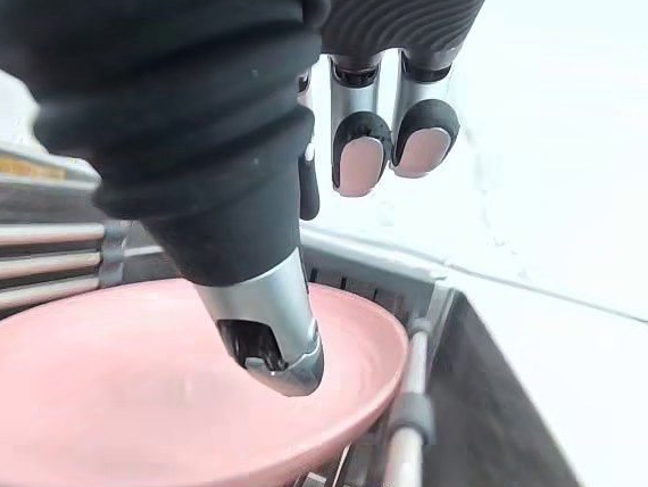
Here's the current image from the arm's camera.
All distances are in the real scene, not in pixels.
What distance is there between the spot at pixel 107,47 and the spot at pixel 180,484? 8.0 centimeters
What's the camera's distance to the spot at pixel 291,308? 7.0 centimeters
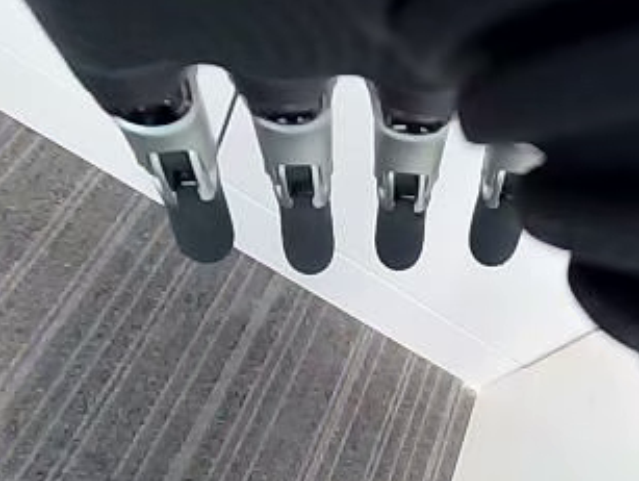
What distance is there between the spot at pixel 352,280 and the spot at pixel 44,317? 27.9 centimeters
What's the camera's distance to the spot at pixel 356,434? 67.3 centimeters
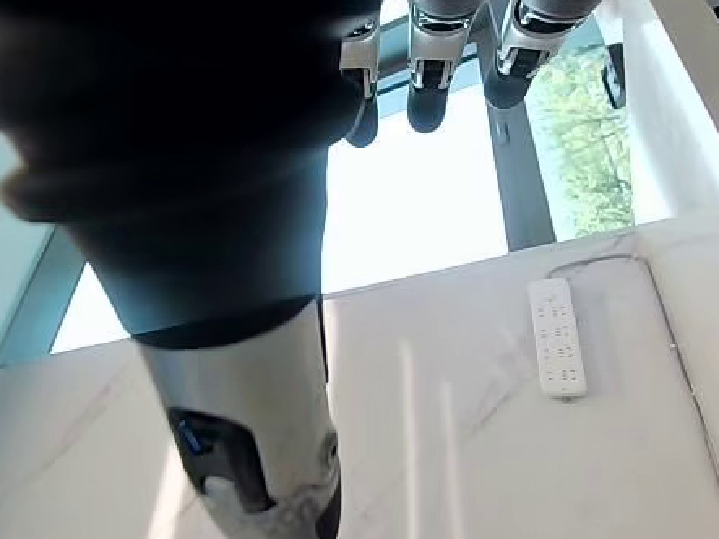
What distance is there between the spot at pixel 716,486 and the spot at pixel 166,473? 98.7 centimeters
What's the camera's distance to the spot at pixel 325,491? 7.6 centimeters
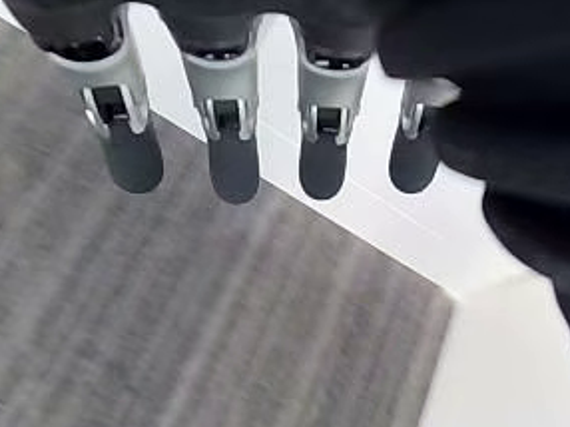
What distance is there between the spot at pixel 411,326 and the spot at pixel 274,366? 18.1 centimeters
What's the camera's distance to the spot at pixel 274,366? 64.7 centimeters
